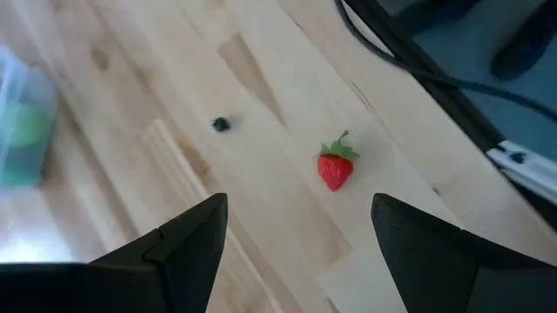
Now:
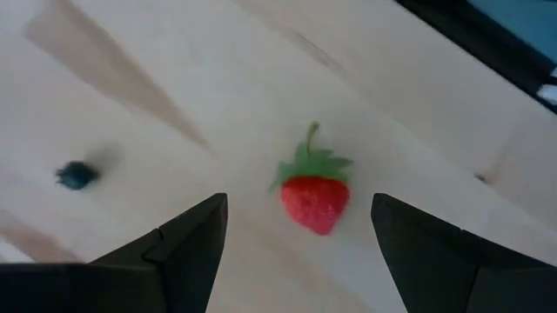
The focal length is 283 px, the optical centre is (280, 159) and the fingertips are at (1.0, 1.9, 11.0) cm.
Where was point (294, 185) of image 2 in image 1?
[325, 157]
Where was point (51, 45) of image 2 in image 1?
[227, 58]
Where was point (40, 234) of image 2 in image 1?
[194, 148]
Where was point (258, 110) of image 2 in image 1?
[319, 115]
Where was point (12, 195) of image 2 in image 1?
[187, 125]
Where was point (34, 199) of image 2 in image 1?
[196, 130]
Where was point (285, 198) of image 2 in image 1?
[318, 162]
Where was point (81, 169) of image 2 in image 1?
[224, 122]
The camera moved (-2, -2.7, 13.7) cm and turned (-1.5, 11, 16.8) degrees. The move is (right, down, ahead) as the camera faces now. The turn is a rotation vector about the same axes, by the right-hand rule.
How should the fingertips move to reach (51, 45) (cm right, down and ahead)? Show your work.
Match in image 1: (227, 58)
Lens distortion: small
Without the rotation = (227, 58) rotated by (1.5, -11, -16.8) degrees = (137, 72)
Shift in x = 137 - 51 = 86 px
Pixels from centre = 137 - 280 = -143 px
Depth = (focal length · move right - pixels from centre · move ahead) / shift = (283 · (-2) - (-143) · 13.7) / 86 = (-566 - (-1959.1)) / 86 = 1393.1 / 86 = 16.2 cm
Right of the camera ≈ -13.3 cm
Down from the camera ≈ -6.6 cm
From the fingertips = (right, down, depth) - fingertips = (-13.3, -6.6, 16.2) - (1.0, 1.9, 11.0) = (-14.3, -8.5, 5.2) cm
Between the fingers? no
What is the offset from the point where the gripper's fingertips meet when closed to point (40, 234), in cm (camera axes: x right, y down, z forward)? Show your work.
Match in image 1: (194, 148)
Lens distortion: small
Without the rotation = (194, 148) rotated by (1.5, -11, -16.8) degrees = (130, 175)
Shift in x = 130 - 40 = 90 px
Pixels from centre = 130 - 280 = -150 px
Depth = (focal length · move right - pixels from centre · move ahead) / shift = (283 · (-2) - (-150) · 13.7) / 90 = (-566 - (-2055)) / 90 = 1489 / 90 = 16.5 cm
Right of the camera ≈ -14.2 cm
Down from the camera ≈ 4.5 cm
From the fingertips = (right, down, depth) - fingertips = (-14.2, 4.5, 16.5) - (1.0, 1.9, 11.0) = (-15.2, 2.6, 5.5) cm
Between the fingers? no
